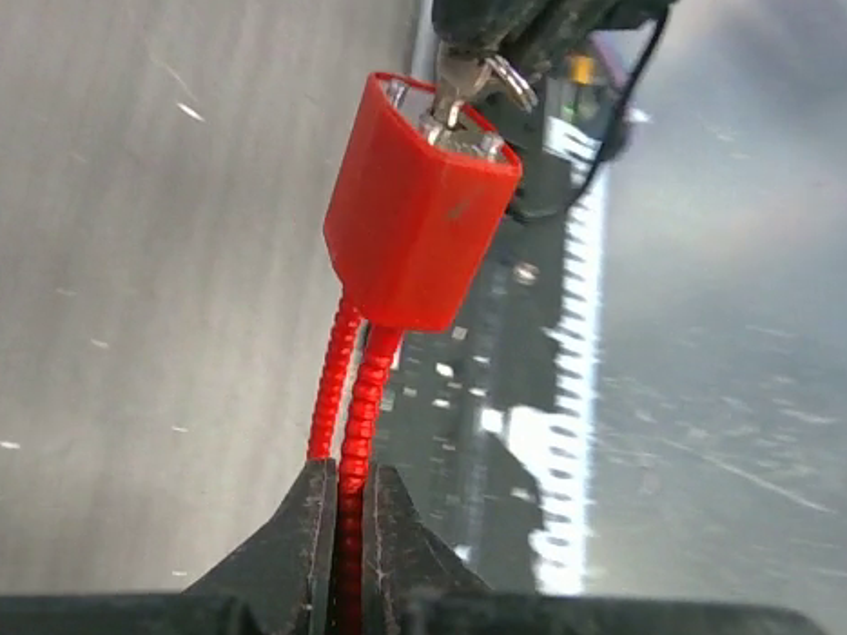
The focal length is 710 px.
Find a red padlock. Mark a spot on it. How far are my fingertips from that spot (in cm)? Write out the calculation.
Where the fingertips would meet: at (343, 476), depth ≈ 14.9 cm
Red padlock: at (423, 191), depth ≈ 9.7 cm
Ahead = object depth - fingertip depth = 9.7 - 14.9 = -5.2 cm
Right of the fingertips ≈ 1.2 cm
Down from the fingertips ≈ -4.5 cm
Straight-line distance = sqrt(ahead^2 + right^2 + down^2) = sqrt((-5.2)^2 + 1.2^2 + (-4.5)^2) = 7.0 cm
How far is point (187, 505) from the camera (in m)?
0.276
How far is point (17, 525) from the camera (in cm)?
24.9
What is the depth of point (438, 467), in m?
0.327
